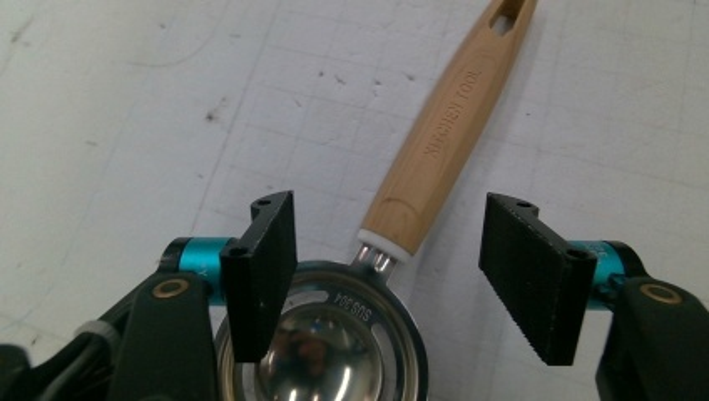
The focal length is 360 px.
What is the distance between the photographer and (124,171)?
6.19 inches

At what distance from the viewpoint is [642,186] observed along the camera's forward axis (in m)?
0.135

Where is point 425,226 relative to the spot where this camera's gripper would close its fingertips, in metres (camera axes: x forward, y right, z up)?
(0.010, 0.015, -0.001)

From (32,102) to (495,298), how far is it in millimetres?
223

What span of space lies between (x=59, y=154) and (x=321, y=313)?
0.142 meters

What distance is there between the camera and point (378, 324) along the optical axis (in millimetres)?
121

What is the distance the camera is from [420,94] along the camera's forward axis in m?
0.152

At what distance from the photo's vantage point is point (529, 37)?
15.4 centimetres

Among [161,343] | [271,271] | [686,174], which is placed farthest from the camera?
[686,174]

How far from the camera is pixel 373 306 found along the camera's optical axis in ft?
0.400

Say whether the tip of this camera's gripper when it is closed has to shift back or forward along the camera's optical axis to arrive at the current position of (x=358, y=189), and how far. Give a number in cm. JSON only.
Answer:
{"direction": "forward", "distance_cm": 3.1}

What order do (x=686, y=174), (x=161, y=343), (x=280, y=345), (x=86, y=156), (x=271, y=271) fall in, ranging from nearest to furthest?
1. (x=161, y=343)
2. (x=271, y=271)
3. (x=280, y=345)
4. (x=686, y=174)
5. (x=86, y=156)

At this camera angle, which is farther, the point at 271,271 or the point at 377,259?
the point at 377,259

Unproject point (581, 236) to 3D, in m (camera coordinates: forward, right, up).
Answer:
(0.132, 0.083, -0.013)

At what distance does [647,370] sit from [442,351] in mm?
82

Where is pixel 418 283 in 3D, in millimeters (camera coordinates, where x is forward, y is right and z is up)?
(134, 24, -30)

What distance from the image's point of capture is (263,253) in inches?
3.00

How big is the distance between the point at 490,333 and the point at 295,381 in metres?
0.070

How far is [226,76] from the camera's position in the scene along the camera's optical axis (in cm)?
16.4

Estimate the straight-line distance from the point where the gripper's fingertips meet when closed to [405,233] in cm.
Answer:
1.0

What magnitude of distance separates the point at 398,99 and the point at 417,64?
0.018 meters

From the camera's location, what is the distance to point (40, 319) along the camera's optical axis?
0.474ft

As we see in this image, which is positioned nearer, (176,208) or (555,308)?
(555,308)

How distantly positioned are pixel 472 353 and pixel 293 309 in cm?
6.5

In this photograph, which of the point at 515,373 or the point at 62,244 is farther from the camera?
the point at 62,244

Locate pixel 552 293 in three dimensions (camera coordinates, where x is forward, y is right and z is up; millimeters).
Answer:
(70, 38, -18)

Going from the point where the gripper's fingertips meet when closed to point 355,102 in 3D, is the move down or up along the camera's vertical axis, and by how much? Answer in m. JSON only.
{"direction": "up", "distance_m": 0.049}
